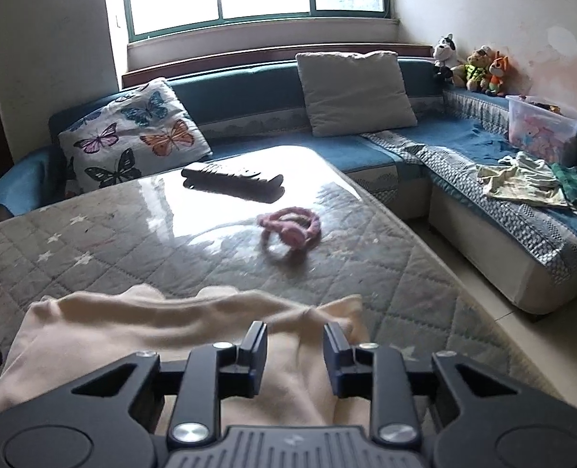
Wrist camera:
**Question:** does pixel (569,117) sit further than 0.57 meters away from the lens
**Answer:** Yes.

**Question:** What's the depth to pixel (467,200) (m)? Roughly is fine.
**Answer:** 1.2 meters.

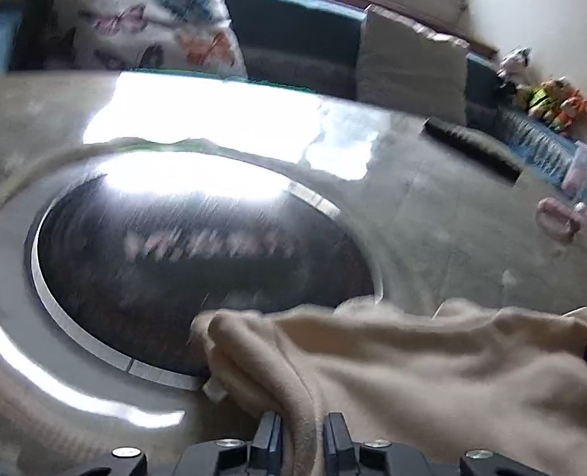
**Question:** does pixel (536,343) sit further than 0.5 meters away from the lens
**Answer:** No.

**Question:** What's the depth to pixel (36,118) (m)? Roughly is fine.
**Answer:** 0.4 meters.

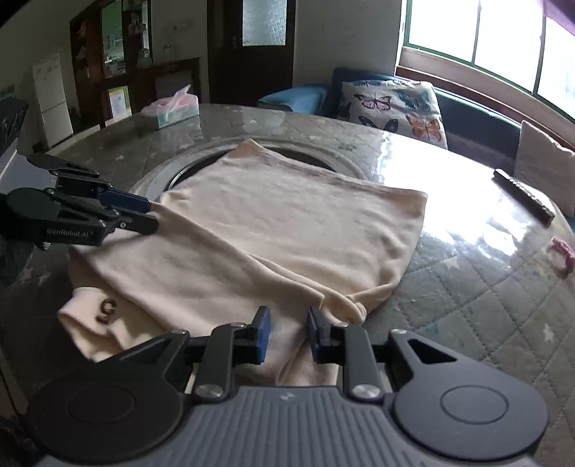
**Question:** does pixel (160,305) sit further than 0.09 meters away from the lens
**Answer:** Yes.

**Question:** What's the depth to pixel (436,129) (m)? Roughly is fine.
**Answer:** 1.2 meters.

